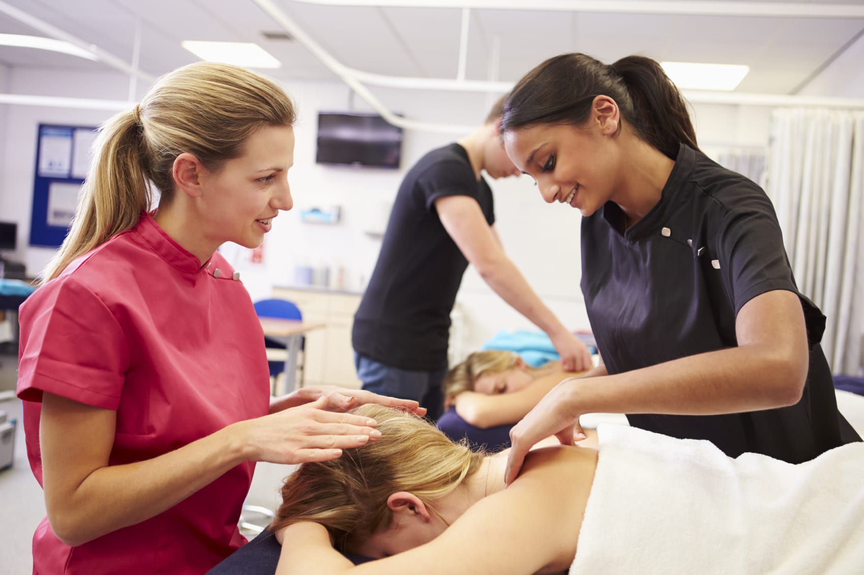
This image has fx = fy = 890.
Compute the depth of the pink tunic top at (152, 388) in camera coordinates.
~1.23 meters

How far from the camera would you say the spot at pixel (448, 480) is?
~1.40 meters

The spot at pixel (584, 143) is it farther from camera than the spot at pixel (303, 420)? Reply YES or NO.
YES

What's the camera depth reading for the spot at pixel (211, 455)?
~1.17 meters

